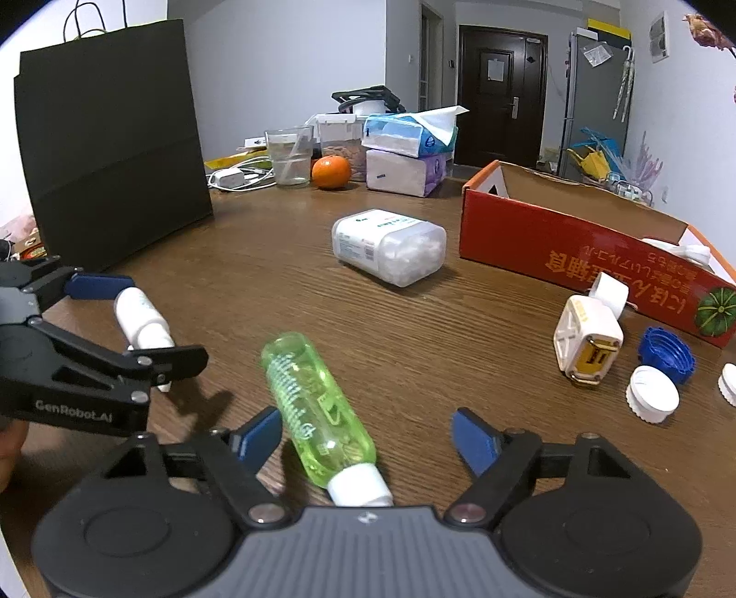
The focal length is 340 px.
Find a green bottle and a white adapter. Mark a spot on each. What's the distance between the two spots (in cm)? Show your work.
Green bottle: pixel (336, 449), depth ≈ 13.2 cm
White adapter: pixel (228, 177), depth ≈ 55.1 cm
Difference across the image ≈ 41.6 cm
Depth difference = 55.1 - 13.2 = 41.9 cm
Total distance = √(difference across the image² + depth difference²) = √(41.6² + 41.9²) = 59.0 cm
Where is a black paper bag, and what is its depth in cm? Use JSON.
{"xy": [108, 140], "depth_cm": 27.4}
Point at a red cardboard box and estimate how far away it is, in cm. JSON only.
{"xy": [560, 231], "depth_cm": 25.6}
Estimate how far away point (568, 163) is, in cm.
227.4
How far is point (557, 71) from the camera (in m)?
2.86
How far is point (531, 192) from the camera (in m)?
0.44
